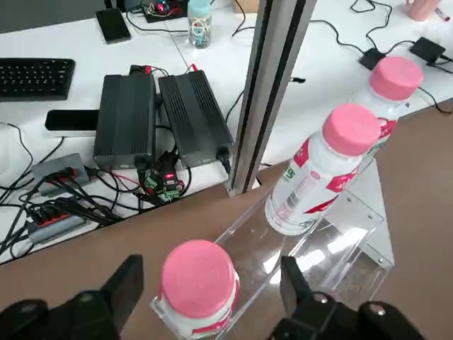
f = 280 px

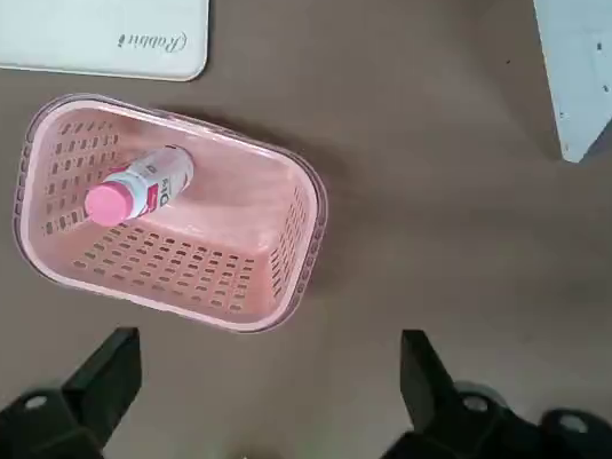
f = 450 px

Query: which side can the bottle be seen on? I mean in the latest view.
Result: left
